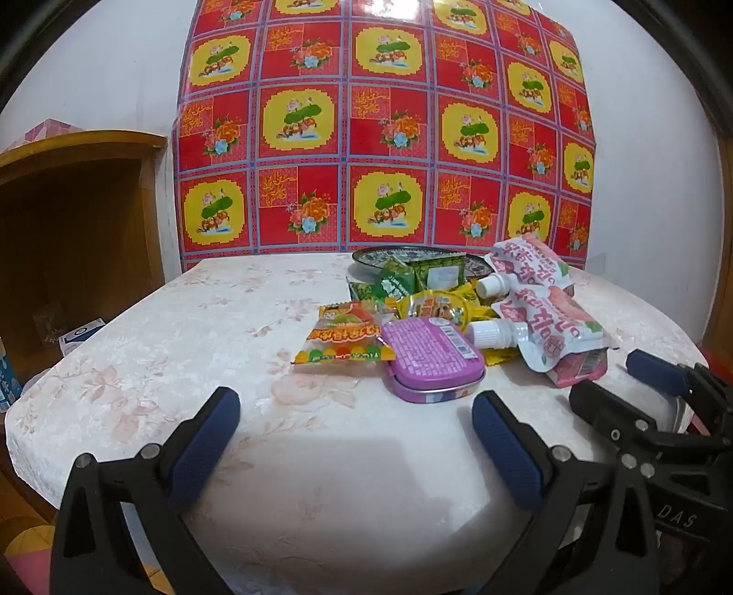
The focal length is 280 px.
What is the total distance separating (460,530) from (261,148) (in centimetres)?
49.4

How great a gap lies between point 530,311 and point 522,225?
0.429 metres

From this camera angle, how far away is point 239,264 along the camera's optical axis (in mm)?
371

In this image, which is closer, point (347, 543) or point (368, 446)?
point (347, 543)

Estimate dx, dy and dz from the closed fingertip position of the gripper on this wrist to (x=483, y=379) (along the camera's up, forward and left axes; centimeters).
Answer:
(-0.2, 0.8, -7.0)

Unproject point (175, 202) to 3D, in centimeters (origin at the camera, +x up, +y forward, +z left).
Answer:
(19.3, 39.3, 31.8)

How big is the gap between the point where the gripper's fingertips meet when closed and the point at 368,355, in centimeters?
1.6

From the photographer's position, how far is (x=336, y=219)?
0.439 meters

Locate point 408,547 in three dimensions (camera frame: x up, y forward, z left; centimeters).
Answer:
(-7.0, 6.0, -1.6)

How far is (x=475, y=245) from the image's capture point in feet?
1.558

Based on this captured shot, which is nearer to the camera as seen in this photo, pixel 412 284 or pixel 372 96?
pixel 412 284

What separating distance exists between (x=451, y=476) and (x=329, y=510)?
0.045m

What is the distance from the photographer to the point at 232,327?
192 millimetres

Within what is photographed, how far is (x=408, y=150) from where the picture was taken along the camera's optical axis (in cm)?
40.1

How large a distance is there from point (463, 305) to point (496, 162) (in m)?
0.404

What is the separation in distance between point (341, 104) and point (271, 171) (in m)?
0.160

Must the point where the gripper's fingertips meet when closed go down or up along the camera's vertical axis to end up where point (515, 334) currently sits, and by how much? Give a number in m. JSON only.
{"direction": "up", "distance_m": 0.022}

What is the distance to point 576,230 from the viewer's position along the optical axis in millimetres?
473

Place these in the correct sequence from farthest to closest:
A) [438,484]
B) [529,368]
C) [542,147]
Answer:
[542,147] → [529,368] → [438,484]

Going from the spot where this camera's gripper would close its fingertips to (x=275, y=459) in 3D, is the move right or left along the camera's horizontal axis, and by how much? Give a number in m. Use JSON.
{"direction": "left", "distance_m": 0.030}

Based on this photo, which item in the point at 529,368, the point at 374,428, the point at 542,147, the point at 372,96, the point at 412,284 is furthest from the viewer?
the point at 542,147

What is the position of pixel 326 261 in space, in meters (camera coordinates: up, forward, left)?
(0.071, 0.387, 0.040)

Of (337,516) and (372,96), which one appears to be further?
(372,96)

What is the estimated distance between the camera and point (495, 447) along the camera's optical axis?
0.274 feet

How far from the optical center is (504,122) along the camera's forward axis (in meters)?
0.379

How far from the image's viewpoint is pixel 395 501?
77mm

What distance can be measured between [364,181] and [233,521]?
0.453 m
